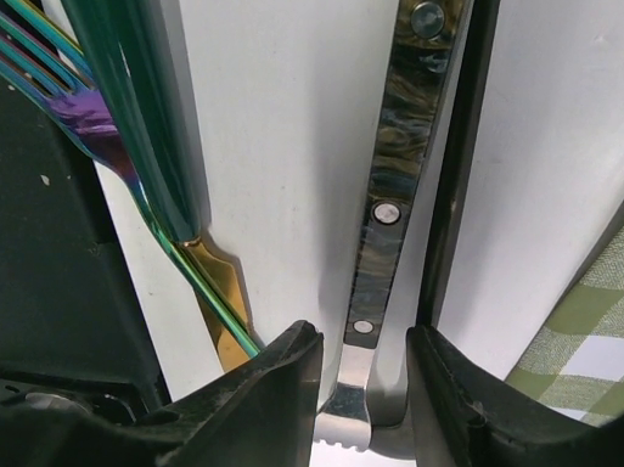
<question>If the camera stays put, does the dark green handle seen at (108, 11) need to go right or left to end up horizontally centred?</question>
<answer>Right.</answer>
<question>Which side of the image should the dark marbled knife handle seen at (436, 7) move toward to become horizontally centred?</question>
<answer>Left.</answer>
